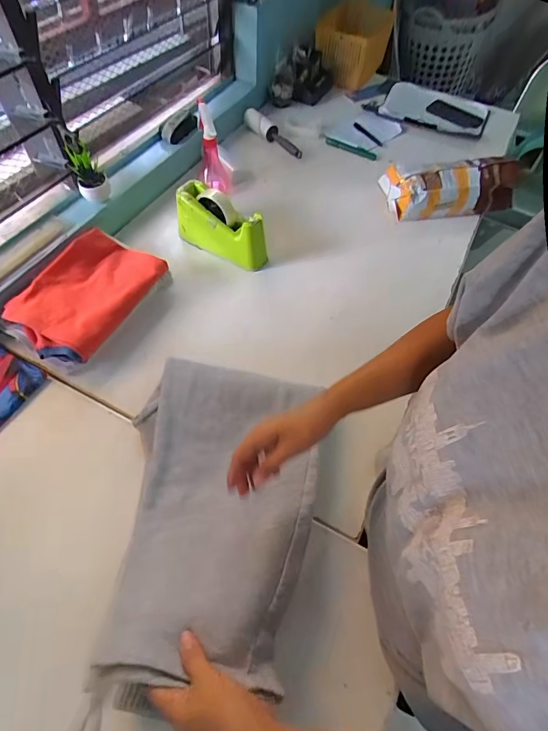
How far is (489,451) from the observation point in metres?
0.263

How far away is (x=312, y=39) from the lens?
1.145 m

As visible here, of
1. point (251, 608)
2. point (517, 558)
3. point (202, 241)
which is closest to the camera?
point (517, 558)

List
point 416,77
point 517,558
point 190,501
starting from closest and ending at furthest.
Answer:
point 517,558, point 190,501, point 416,77

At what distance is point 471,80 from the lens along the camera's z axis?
5.386 ft

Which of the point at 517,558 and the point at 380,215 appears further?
the point at 380,215

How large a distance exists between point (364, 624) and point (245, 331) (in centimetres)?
49.0

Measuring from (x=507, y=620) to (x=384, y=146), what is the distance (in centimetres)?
114.2

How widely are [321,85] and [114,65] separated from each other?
57.7 centimetres

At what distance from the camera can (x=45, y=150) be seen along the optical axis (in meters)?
0.764

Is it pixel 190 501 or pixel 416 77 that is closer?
pixel 190 501

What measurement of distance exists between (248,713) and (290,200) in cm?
90.1

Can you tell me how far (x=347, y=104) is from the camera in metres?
1.169

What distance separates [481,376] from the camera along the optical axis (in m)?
0.274

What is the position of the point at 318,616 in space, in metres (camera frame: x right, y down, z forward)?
(0.057, 0.320, 0.507)

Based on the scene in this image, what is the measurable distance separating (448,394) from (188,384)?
41.3 centimetres

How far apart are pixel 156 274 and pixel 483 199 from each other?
0.752 metres

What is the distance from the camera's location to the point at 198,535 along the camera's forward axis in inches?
19.15

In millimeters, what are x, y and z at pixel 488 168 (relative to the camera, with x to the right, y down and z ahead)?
(482, -442, 894)

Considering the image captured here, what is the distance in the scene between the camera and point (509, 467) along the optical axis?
25.0cm

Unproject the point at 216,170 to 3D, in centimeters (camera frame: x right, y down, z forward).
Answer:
(-13.7, -46.2, 94.5)

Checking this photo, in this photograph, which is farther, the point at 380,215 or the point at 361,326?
the point at 380,215

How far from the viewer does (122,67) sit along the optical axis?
94.5 centimetres
